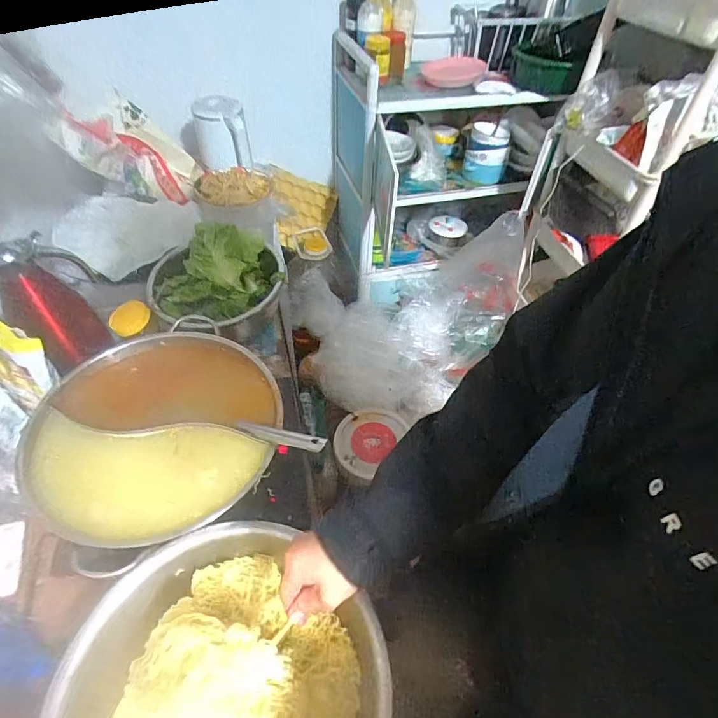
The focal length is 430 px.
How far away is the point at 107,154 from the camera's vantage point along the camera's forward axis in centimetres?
98.2

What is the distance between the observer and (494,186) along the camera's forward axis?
1377 millimetres

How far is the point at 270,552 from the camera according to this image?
599 mm

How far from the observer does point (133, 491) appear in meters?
0.567

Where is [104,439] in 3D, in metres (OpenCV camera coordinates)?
(-0.359, 0.114, 0.610)

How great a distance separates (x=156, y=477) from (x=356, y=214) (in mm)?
1242

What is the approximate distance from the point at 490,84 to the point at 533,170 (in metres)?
0.368

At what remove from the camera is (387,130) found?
46.86 inches

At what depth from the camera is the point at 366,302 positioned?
1.590 m

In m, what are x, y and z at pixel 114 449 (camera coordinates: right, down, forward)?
(-0.340, 0.125, 0.602)

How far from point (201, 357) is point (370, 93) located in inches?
29.39

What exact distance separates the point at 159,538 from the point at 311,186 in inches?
50.54

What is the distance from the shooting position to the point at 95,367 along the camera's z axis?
686 mm

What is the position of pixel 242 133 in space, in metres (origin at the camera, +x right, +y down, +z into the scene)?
(-0.301, -0.582, 1.116)

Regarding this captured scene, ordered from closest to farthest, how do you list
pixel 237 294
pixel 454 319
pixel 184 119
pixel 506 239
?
pixel 237 294, pixel 184 119, pixel 506 239, pixel 454 319

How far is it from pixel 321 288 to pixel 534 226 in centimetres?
71.8

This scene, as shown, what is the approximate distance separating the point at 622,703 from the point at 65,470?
632 mm

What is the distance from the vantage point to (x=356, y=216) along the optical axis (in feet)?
5.225

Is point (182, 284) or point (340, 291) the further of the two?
point (340, 291)

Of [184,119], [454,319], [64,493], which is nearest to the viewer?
[64,493]

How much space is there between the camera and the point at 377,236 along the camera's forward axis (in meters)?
1.428

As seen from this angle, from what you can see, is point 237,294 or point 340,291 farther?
point 340,291

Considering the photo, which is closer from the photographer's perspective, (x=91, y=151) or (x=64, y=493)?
(x=64, y=493)
